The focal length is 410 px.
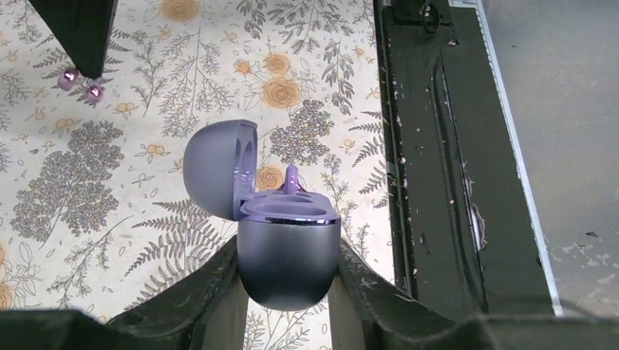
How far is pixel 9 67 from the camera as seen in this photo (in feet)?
1.38

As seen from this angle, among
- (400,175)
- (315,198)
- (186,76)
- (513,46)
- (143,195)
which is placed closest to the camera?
(315,198)

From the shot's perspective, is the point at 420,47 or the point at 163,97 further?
the point at 420,47

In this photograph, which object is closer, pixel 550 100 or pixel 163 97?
pixel 163 97

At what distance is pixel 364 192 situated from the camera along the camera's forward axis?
1.292ft

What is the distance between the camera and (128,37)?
1.498ft

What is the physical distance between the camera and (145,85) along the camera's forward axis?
0.43 metres

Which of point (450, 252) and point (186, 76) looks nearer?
point (450, 252)

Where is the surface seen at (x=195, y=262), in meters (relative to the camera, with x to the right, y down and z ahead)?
(-0.098, 0.075, 0.343)

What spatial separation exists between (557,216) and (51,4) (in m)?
0.46

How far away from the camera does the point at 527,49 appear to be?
50.6 cm

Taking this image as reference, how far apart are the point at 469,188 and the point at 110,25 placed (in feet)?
1.12

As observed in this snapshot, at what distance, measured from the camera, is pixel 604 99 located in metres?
0.48

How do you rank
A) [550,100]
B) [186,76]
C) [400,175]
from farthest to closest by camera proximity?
[550,100] > [186,76] > [400,175]

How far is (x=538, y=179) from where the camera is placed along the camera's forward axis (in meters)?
0.42

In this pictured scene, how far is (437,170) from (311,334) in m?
0.20

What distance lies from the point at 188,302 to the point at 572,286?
0.39 metres

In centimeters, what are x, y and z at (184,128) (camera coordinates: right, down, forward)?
(-12.5, -4.6, 40.7)

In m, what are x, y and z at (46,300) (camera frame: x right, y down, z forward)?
(-0.213, 0.101, 0.315)

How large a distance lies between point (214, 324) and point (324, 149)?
33.8 centimetres

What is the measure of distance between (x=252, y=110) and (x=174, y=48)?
0.12 metres

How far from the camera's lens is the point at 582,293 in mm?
364

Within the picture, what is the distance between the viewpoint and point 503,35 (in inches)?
20.26
